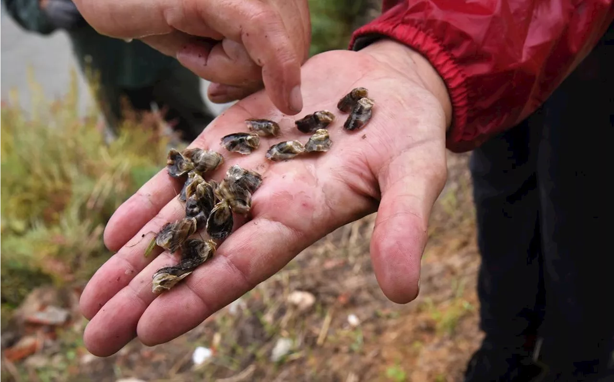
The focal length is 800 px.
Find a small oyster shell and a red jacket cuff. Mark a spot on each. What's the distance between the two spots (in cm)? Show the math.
Small oyster shell: pixel (199, 201), depth: about 33.7 cm
Red jacket cuff: pixel (437, 62), depth: about 34.3 cm
Gap across the image: about 11.7 cm
Depth gap = 34.3 - 33.7 = 0.6 cm
Total distance = sqrt(gap across the image^2 + depth gap^2) = sqrt(11.7^2 + 0.6^2) = 11.7 cm
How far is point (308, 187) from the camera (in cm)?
32.1
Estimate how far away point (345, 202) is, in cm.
31.5
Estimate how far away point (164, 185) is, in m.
0.350
